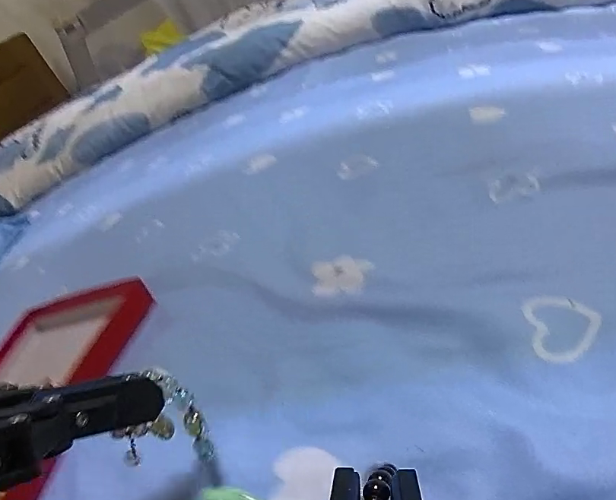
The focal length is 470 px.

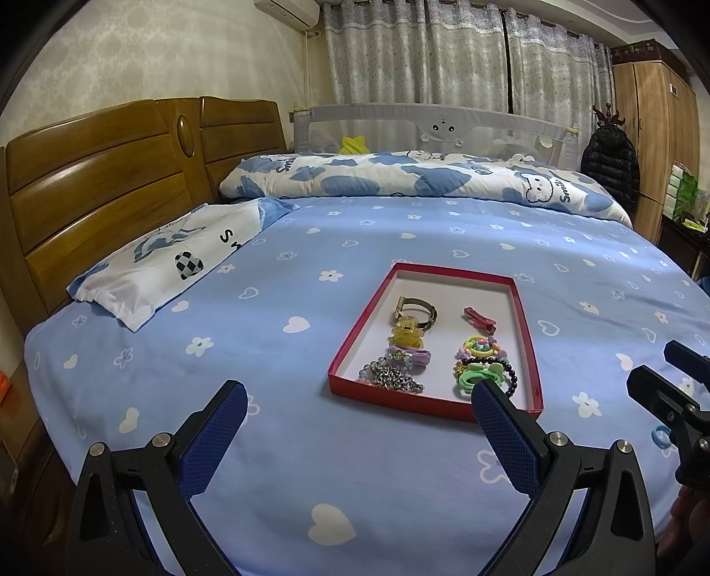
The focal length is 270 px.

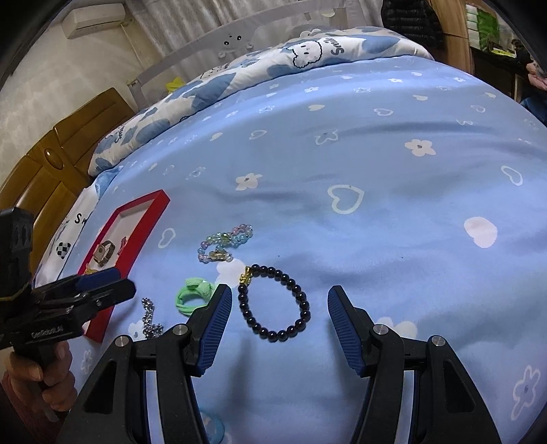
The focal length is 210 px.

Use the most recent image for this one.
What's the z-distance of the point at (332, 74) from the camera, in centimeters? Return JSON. {"value_cm": 54.0}
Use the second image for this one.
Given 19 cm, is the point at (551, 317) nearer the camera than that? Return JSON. {"value": false}
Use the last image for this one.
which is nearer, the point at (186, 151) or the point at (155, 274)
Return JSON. {"value": "point at (155, 274)"}
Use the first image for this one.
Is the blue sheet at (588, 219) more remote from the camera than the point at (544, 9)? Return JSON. {"value": false}
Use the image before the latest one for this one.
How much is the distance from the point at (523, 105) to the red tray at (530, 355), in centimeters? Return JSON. {"value_cm": 242.4}
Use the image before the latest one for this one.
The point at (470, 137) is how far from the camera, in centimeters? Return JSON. {"value_cm": 135.6}
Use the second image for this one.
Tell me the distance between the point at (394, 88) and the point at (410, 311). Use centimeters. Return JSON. {"value_cm": 229.7}
